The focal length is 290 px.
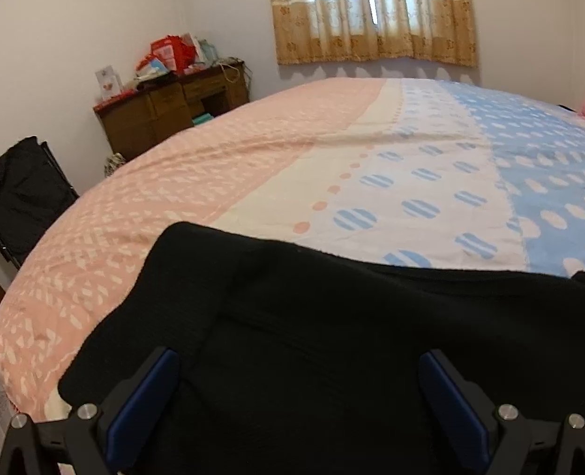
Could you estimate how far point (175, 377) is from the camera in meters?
0.093

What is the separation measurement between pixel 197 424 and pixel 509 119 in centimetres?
73.8

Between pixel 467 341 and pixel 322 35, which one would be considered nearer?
pixel 467 341

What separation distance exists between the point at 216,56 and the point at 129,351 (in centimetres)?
282.6

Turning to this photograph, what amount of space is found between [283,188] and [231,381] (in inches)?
7.46

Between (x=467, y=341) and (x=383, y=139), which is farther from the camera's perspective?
(x=383, y=139)

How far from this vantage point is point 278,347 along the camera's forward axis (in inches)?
4.26

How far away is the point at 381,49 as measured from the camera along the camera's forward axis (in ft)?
5.820

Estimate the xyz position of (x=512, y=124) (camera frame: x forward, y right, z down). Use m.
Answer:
(0.445, 0.461, -0.259)

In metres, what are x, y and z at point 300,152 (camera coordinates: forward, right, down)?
(0.337, 0.009, -0.103)

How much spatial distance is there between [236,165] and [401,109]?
0.403m

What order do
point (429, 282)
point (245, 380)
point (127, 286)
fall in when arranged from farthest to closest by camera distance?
point (127, 286) → point (429, 282) → point (245, 380)

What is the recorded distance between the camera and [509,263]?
0.150 m

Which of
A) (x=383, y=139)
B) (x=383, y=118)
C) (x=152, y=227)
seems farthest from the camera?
(x=383, y=118)

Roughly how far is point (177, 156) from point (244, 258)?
1.038ft

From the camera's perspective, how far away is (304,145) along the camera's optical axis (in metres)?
0.359

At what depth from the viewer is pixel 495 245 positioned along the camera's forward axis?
0.546 ft

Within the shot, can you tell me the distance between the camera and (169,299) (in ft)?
0.417

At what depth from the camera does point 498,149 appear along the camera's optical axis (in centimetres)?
31.7

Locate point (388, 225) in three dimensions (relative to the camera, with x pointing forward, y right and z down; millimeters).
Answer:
(199, 69, -10)

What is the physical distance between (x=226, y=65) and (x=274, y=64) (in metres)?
0.423

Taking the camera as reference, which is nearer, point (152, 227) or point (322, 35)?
point (152, 227)

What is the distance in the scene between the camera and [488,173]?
0.257 m
